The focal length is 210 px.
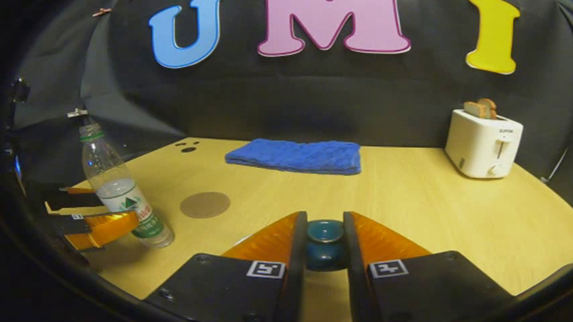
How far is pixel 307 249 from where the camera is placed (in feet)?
0.376

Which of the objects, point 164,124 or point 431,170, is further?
point 164,124

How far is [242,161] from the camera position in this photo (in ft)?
1.636

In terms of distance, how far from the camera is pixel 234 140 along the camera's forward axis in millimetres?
673

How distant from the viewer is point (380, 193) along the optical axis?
0.330 meters

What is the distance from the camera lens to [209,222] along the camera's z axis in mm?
295

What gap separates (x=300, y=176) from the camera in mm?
432

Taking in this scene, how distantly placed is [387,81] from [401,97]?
0.058 m

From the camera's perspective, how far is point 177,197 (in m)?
0.366

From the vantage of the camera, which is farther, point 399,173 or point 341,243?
point 399,173

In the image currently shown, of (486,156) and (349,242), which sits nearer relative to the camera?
(349,242)

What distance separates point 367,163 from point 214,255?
43.8cm

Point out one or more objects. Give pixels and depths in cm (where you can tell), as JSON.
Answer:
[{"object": "lid", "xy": [325, 239], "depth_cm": 11.7}, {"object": "folded blue terry towel", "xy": [295, 156], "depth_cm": 51.3}, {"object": "bottle", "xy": [117, 192]}, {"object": "coaster", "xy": [204, 204], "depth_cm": 34.3}, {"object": "boxy white toaster", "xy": [483, 143], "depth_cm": 24.4}]

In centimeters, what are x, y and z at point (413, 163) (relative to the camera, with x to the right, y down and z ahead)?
(29.8, 1.0, 41.3)

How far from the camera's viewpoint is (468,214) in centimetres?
21.2

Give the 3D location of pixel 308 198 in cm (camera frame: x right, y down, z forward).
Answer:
(3.7, 7.5, 35.1)

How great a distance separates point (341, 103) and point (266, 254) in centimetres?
47.1

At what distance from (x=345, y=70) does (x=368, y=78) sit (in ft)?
0.192
